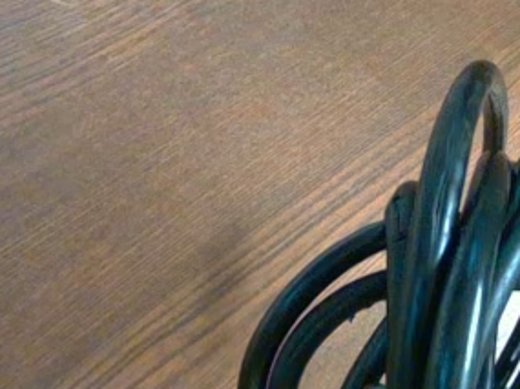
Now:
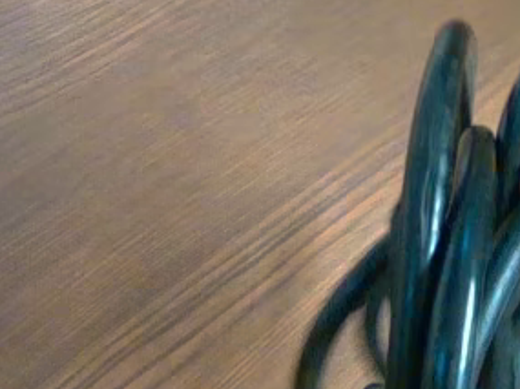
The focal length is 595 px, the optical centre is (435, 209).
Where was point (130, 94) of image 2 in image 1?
[147, 90]
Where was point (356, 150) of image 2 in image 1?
[368, 149]
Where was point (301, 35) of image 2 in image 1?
[314, 36]
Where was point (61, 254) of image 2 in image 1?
[81, 248]
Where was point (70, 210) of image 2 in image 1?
[90, 205]
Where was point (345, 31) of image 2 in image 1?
[356, 33]
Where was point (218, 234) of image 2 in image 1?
[235, 230]
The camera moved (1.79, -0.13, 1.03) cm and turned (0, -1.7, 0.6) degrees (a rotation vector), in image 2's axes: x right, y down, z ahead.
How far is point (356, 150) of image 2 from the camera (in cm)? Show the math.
In image 1: (368, 149)
Lens distortion: small
Corrected for the turn = (368, 149) rotated by (0, 1.7, -0.6) degrees = (385, 150)
Parallax in x = 385 - 356 = 29 px
Pixels from centre = 385 - 435 = -50 px
Depth = (focal length * move right - pixels from centre * move ahead) / parallax = (595 * 1.79 - (-50) * 1.03) / 29 = (1065.05 - (-51.5)) / 29 = 1116.55 / 29 = 38.5 cm
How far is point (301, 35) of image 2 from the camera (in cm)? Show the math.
In image 1: (314, 36)
Lens distortion: small
Corrected for the turn = (314, 36) rotated by (0, 1.7, -0.6) degrees = (330, 38)
Parallax in x = 330 - 301 = 29 px
Pixels from centre = 330 - 435 = -105 px
Depth = (focal length * move right - pixels from centre * move ahead) / parallax = (595 * 1.79 - (-105) * 1.03) / 29 = (1065.05 - (-108.15)) / 29 = 1173.2 / 29 = 40.5 cm
